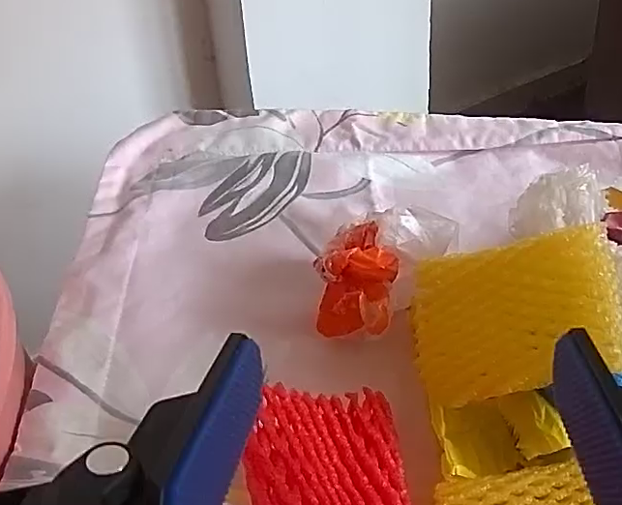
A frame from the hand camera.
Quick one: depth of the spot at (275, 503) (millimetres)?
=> Roughly 172 millimetres
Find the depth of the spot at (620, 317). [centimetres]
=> Roughly 17.7 centimetres
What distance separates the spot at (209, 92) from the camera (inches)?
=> Roughly 29.6 inches
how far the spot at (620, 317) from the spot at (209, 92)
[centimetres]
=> Roughly 66.2 centimetres
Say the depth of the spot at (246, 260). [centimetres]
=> Roughly 31.5 centimetres
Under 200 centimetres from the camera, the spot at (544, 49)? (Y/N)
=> Y
